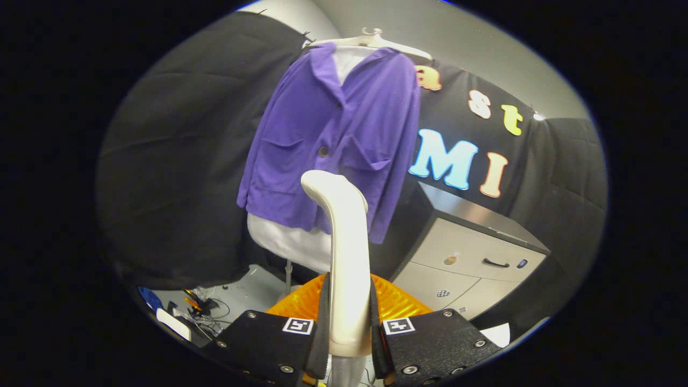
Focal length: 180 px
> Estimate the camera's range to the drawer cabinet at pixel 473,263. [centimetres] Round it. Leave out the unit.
34
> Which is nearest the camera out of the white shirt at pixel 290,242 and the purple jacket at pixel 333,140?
purple jacket
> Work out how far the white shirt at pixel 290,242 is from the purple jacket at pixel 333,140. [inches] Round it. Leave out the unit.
12
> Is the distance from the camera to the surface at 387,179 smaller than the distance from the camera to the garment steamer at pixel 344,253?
No.
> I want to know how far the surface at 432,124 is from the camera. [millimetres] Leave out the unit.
791
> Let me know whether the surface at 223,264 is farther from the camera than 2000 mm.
No.
